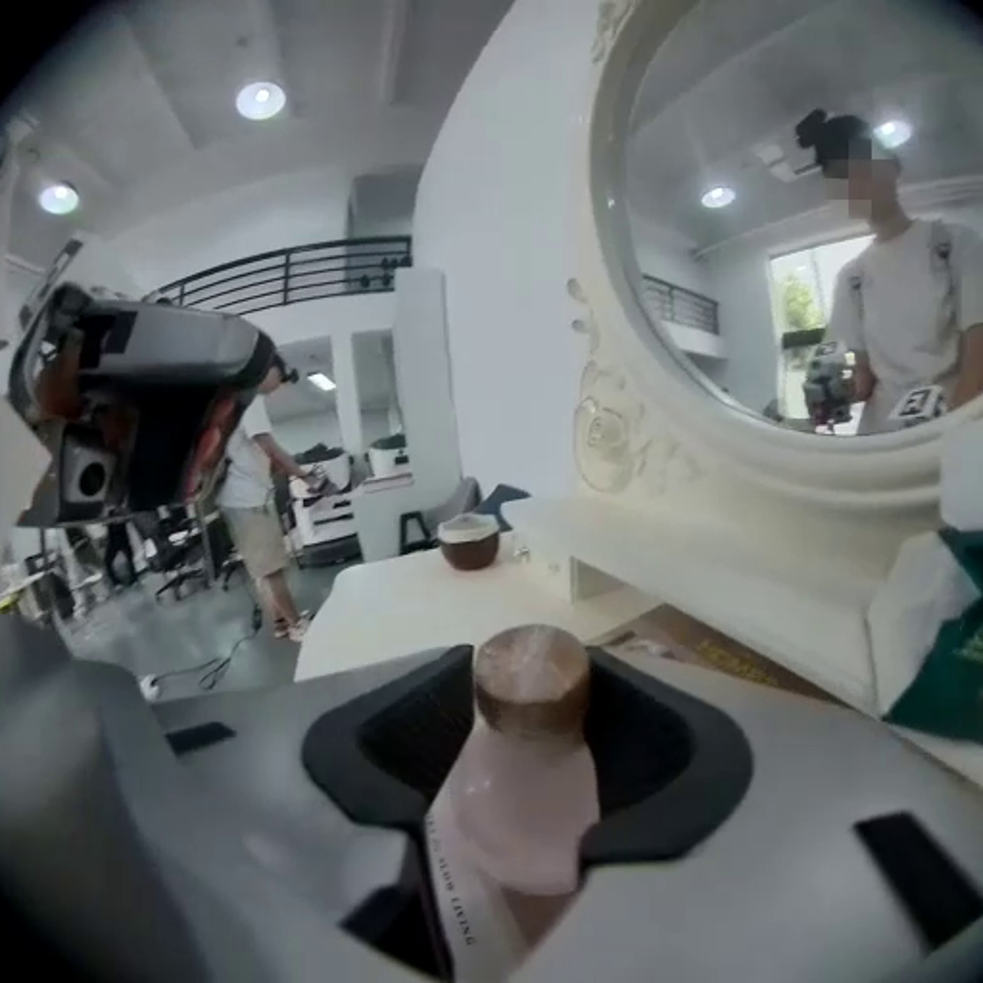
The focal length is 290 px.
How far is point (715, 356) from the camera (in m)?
0.24
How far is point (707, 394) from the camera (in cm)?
23.7
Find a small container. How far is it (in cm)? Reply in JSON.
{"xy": [465, 538], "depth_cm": 42.5}
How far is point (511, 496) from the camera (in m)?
0.84
